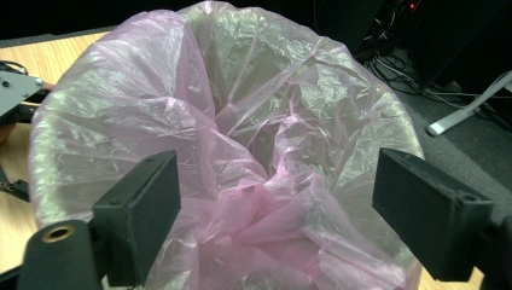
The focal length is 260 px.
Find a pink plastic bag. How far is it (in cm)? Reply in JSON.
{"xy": [254, 181], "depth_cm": 16.6}
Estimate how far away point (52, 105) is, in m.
0.129
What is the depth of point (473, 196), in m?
0.062
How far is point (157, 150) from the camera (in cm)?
14.9
